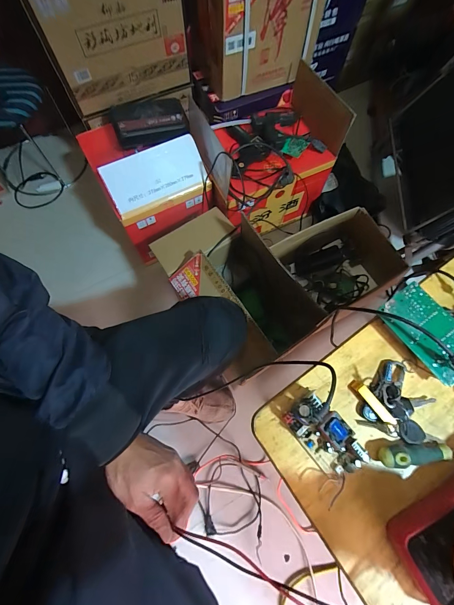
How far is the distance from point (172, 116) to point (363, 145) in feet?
2.83

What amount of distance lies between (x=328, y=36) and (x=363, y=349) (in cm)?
121.6

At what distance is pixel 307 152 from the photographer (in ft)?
2.81

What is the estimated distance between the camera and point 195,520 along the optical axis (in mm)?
819

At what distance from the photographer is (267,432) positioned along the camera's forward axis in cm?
37.9

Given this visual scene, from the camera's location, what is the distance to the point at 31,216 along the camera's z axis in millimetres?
1095

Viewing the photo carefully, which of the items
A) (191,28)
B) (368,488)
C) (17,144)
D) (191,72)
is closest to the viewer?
(368,488)

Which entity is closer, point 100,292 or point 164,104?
point 164,104

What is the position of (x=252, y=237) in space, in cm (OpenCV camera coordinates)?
(6.7, -17.6, 76.5)

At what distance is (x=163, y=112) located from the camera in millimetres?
823

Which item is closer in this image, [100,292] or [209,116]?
[209,116]

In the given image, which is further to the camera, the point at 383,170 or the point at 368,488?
the point at 383,170

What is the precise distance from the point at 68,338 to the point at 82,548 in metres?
0.31

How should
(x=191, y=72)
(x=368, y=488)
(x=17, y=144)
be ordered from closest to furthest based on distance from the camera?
(x=368, y=488), (x=191, y=72), (x=17, y=144)

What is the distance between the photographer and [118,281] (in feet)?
3.43

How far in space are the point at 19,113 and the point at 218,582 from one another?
137.1cm

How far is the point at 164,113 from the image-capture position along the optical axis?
82.2 cm

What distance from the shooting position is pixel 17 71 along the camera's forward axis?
83.5 cm

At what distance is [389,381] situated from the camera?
385mm

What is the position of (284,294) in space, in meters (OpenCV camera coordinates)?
(0.165, -0.028, 0.840)

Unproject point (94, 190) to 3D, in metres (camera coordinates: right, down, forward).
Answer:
(-0.594, -0.506, 1.266)

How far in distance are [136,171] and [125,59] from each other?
329mm

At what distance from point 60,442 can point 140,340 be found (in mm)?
165
